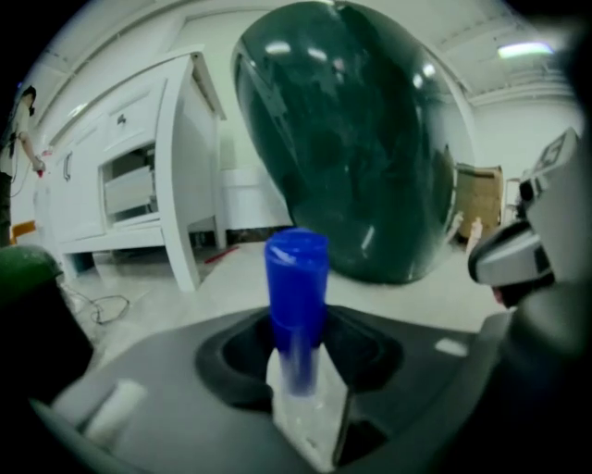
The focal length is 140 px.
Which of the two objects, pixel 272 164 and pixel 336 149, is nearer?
pixel 336 149

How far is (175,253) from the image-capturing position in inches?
12.18

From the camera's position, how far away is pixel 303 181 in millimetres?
289

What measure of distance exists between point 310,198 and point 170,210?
353 millimetres

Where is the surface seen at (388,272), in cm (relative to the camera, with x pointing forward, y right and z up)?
(32.8, 24.6, -9.6)

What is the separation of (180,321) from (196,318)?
0.039 meters

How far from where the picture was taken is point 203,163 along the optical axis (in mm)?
494

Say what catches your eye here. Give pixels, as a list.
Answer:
- bottle [296,279]

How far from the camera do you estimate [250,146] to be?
0.800 m

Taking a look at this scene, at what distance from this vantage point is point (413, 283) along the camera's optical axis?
13.41 inches

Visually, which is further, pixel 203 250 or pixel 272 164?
pixel 203 250

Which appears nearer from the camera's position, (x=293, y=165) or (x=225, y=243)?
(x=293, y=165)

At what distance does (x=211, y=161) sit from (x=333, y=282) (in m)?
0.769

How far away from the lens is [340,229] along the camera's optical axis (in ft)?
1.027

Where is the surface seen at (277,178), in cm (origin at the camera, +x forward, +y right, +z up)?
(32.9, -4.9, 14.5)

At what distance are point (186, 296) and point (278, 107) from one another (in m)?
0.513

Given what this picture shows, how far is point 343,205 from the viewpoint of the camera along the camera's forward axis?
10.96 inches

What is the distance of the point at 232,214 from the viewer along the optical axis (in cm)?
73.5
